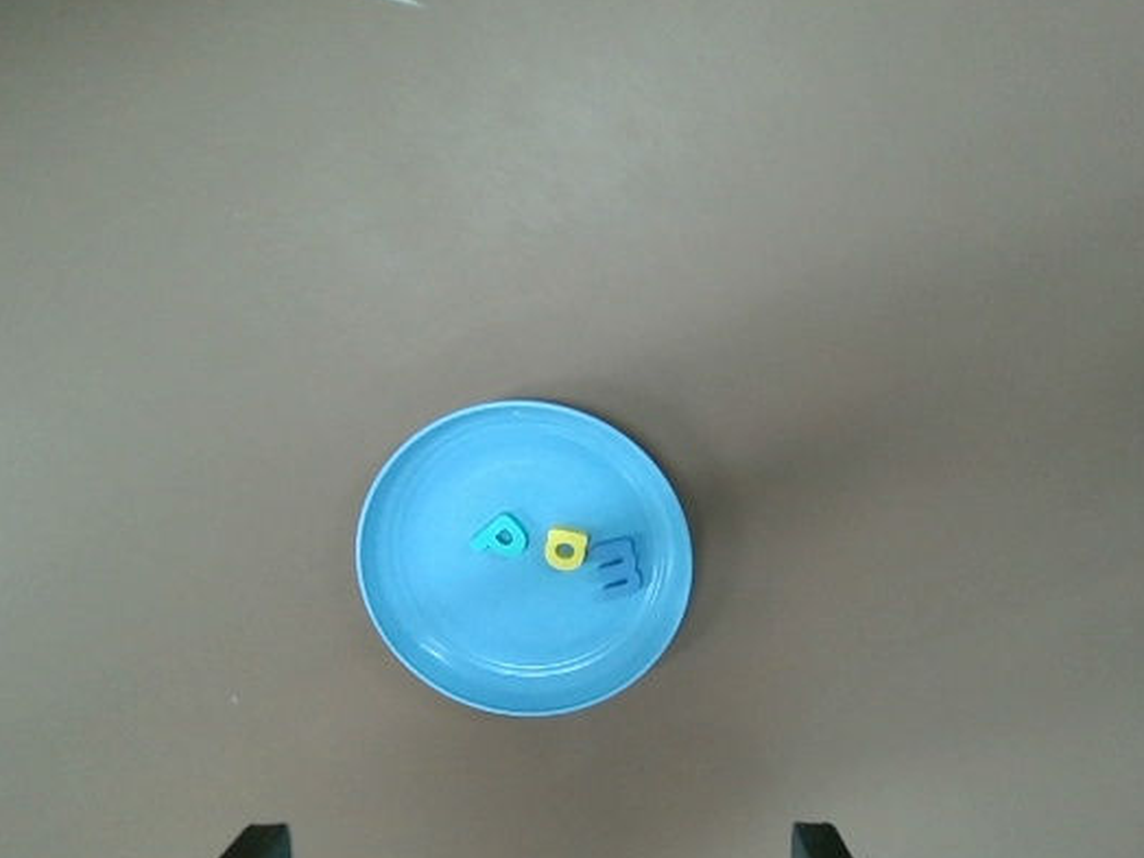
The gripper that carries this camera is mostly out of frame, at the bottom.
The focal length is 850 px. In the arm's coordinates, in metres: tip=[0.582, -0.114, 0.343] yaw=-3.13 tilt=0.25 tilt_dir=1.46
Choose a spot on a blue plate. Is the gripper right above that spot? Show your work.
Blue plate: at (507, 632)
Going straight down, the gripper lands at: (597, 434)
Gap right in the picture ≈ -0.058 m
Gap up in the picture ≈ -0.127 m
Picture right, in the arm's axes = (cos(yaw), sin(yaw)) = (cos(-3.13), sin(-3.13)) = (-1.000, -0.012)
Picture up, in the arm's axes = (-sin(yaw), cos(yaw)) = (0.012, -1.000)
Move = gap right × picture right + gap up × picture up = -0.058 × (-1.000, -0.012) + (-0.127) × (0.012, -1.000) = (0.056, 0.128) m
New position = tip + move = (0.582, -0.114) + (0.056, 0.128) = (0.638, 0.014) m
Distance to move = √(0.056² + 0.128²) = 0.140 m
Lined up (within 0.02 m)? 0.140 ≥ 0.02, so no
